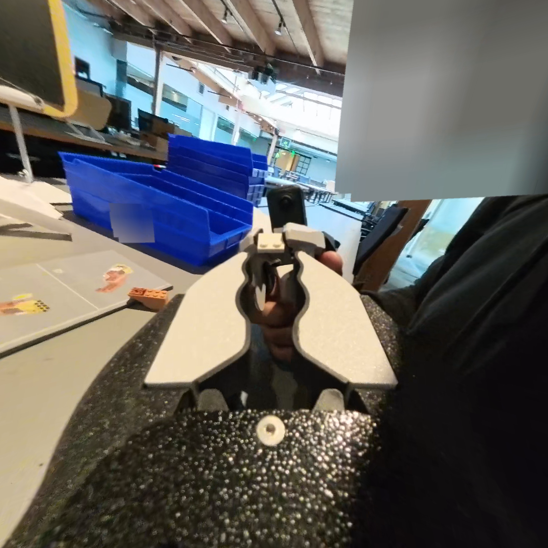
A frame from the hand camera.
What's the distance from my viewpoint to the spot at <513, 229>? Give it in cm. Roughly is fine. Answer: about 20 cm
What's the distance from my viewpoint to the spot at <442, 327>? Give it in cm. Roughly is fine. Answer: about 21 cm
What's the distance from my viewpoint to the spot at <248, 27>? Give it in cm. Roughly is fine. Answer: about 419 cm
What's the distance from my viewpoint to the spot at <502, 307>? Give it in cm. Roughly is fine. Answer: about 16 cm
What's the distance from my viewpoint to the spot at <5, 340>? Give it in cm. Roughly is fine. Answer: about 19 cm
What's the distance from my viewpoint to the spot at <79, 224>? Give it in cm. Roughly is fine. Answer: about 40 cm
